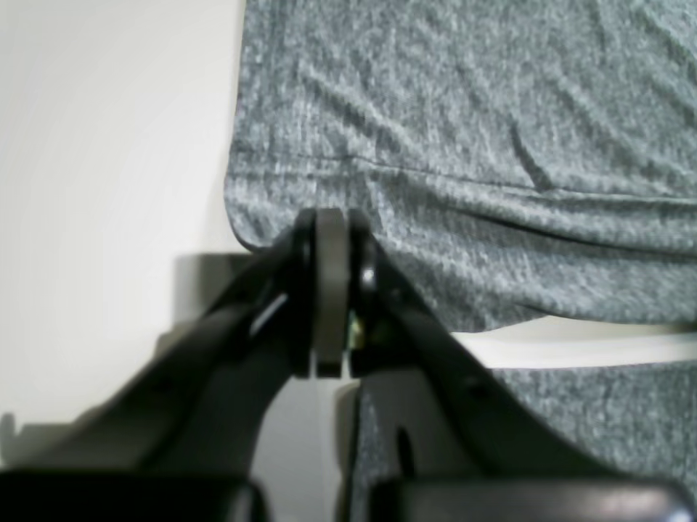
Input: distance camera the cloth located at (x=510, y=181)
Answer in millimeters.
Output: The cloth located at (x=510, y=181) is at a depth of 169 mm.
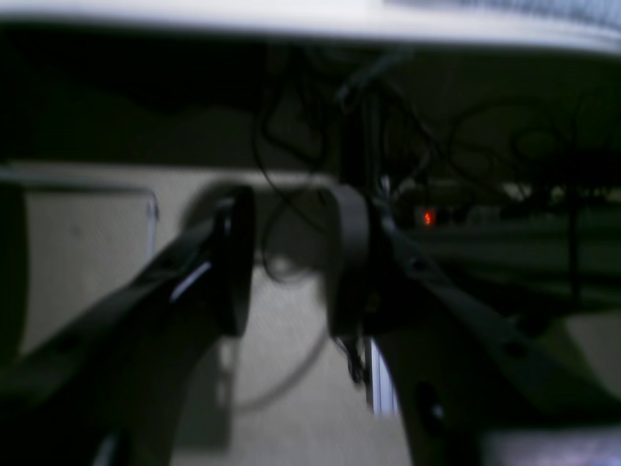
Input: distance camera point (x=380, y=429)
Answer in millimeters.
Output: Point (x=380, y=429) is at a depth of 502 mm.
